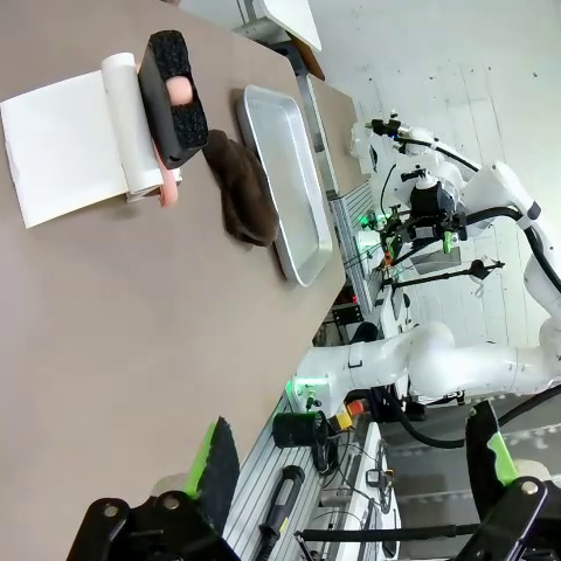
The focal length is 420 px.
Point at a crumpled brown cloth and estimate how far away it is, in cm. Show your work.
Position in the image: (240, 187)
Opposite edges: (225, 132), (257, 245)
Apparent size = sqrt((257 - 225)^2 + (245 - 132)^2) = 117 px
Real size ≈ 17.1 cm
Distance = focal length * real size / apparent size = 420 * 17.1 / 117 = 61.4 cm
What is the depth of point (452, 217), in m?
0.767
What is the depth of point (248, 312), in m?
0.586
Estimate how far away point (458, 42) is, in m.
3.095
